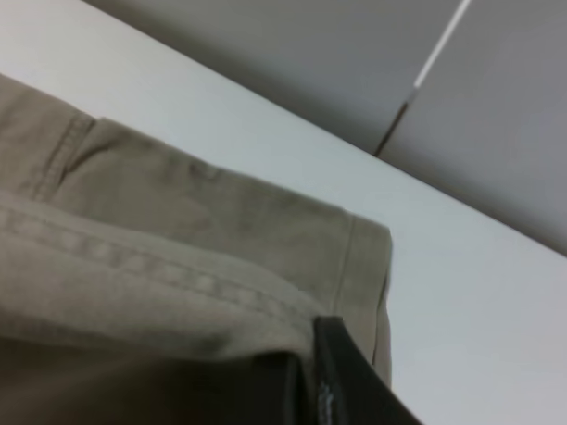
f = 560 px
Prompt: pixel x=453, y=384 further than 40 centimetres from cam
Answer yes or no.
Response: no

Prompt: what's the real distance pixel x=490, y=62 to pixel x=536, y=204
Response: About 10.6 centimetres, straight-line.

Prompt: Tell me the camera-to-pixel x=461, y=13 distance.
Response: 30.0 centimetres or so.

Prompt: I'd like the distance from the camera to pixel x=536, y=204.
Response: 36.7 centimetres from the camera.

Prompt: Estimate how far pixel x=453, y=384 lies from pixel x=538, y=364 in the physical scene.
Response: It comes to 5.3 centimetres.

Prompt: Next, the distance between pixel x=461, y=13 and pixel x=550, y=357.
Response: Roughly 19.0 centimetres.

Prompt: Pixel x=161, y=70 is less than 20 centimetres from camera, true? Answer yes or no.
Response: no

